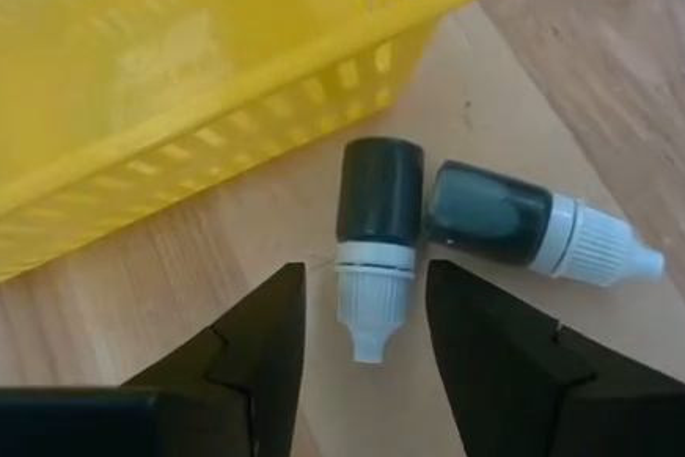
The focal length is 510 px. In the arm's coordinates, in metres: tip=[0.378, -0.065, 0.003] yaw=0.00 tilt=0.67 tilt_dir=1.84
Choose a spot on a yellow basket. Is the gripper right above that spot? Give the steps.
Yellow basket: pixel (55, 80)
Spot straight below the gripper: (372, 283)
Gap right in the picture ≈ -0.093 m
Gap up in the picture ≈ 0.063 m
Picture right, in the arm's axes = (cos(yaw), sin(yaw)) = (cos(0.00), sin(0.00)) = (1.000, 0.000)
Picture up, in the arm's axes = (-sin(yaw), cos(yaw)) = (0.000, 1.000)
Move = gap right × picture right + gap up × picture up = -0.093 × (1.000, 0.000) + 0.063 × (0.000, 1.000) = (-0.093, 0.063) m
Goal = tip + move = (0.378, -0.065) + (-0.093, 0.063) = (0.285, -0.002) m
Distance to move = √((-0.093)² + 0.063²) = 0.112 m
Lined up (within 0.02 m)? 0.112 ≥ 0.02, so no
